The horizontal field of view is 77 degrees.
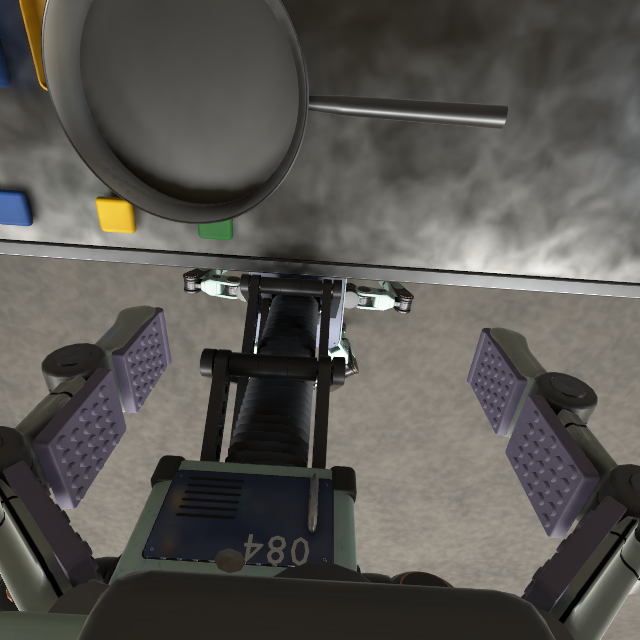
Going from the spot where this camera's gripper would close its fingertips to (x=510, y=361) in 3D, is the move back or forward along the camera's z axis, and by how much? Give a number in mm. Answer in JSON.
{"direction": "back", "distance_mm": 23}

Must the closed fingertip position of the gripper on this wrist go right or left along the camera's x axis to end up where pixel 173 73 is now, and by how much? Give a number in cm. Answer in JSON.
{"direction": "left", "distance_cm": 16.7}

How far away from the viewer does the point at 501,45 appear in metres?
0.460

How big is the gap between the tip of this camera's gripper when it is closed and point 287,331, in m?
0.904

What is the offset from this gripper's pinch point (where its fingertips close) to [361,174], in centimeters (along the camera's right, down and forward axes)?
(5.5, -20.3, 39.5)

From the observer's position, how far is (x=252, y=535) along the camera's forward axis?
1.600ft

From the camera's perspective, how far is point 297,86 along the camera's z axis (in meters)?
0.457

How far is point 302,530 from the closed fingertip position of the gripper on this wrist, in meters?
0.439

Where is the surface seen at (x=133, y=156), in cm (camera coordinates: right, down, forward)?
(-23.3, -20.5, 50.0)

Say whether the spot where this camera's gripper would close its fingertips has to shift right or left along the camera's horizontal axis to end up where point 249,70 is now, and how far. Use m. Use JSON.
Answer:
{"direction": "left", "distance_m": 0.080}

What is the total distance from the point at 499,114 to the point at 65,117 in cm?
46.6

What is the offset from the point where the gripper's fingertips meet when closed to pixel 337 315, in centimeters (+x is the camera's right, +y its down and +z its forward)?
(5.8, -2.3, 119.2)

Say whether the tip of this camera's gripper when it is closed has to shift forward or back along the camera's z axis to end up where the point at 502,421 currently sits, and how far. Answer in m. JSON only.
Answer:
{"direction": "back", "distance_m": 0.022}

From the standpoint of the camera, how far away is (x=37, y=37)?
0.457 m

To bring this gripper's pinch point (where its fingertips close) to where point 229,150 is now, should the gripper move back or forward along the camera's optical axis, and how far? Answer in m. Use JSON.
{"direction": "forward", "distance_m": 0.353}

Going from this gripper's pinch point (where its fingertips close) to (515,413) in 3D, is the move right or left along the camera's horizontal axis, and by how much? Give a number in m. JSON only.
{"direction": "right", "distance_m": 0.056}

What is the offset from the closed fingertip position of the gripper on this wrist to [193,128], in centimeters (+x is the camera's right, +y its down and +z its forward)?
(-15.3, -23.9, 34.2)

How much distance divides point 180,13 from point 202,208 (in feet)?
0.670

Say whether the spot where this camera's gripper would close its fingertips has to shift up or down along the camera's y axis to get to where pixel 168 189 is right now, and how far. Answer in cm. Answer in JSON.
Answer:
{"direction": "up", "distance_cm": 17.8}
